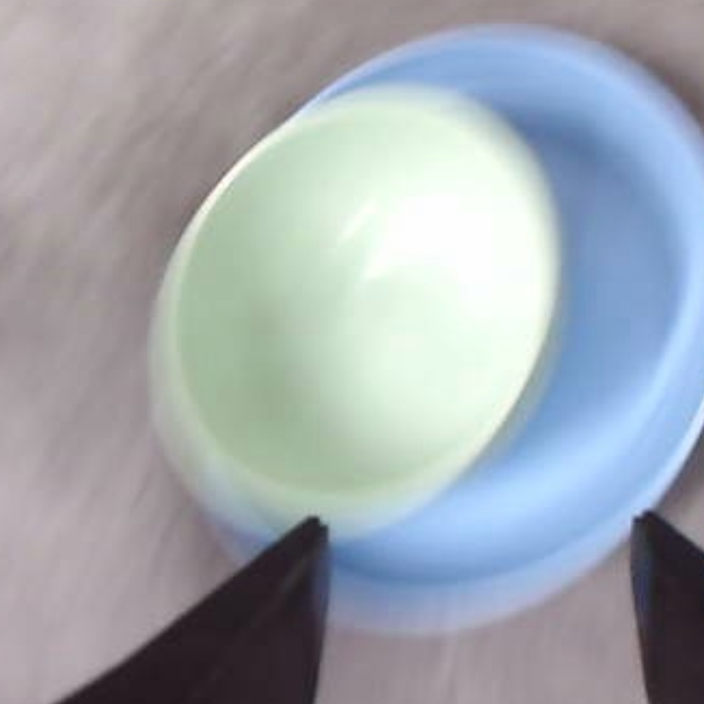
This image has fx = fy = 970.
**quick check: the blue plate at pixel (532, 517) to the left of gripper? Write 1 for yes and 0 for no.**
0

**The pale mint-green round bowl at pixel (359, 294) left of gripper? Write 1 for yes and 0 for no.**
1

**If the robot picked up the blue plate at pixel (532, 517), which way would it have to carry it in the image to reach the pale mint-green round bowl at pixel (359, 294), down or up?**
Up

